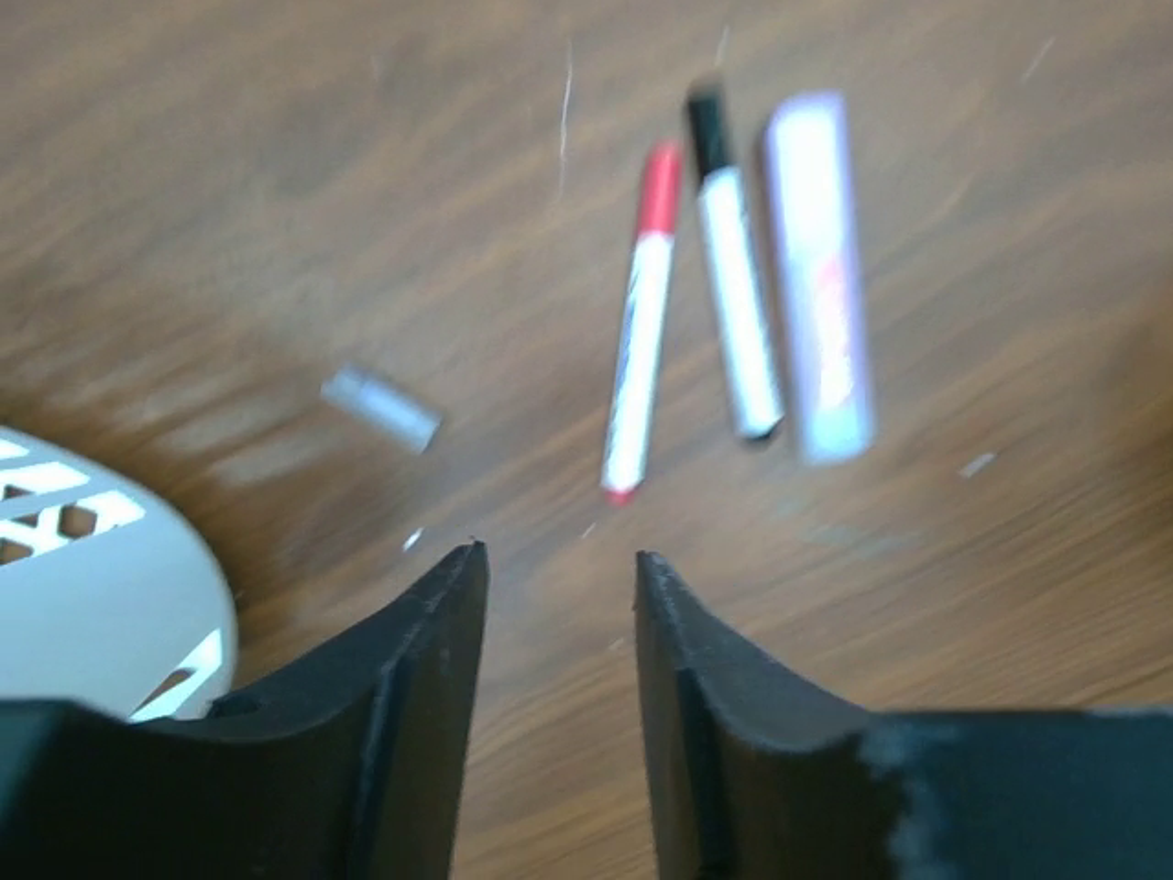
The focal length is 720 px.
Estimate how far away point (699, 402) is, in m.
0.262
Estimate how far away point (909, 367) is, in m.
0.258
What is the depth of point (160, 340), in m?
0.261
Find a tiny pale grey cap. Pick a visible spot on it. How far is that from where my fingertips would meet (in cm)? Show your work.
Where the fingertips would meet: pixel (558, 564), depth: about 14.8 cm
Tiny pale grey cap: pixel (382, 407), depth: about 26.0 cm
Forward = object depth - fingertip depth = 26.0 - 14.8 = 11.2 cm
Right of the fingertips: about -7.0 cm
Down from the fingertips: about -3.8 cm
Total distance = sqrt(forward^2 + right^2 + down^2) = sqrt(11.2^2 + (-7.0)^2 + (-3.8)^2) = 13.7 cm
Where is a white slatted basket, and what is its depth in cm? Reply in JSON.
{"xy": [92, 578], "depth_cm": 20.2}
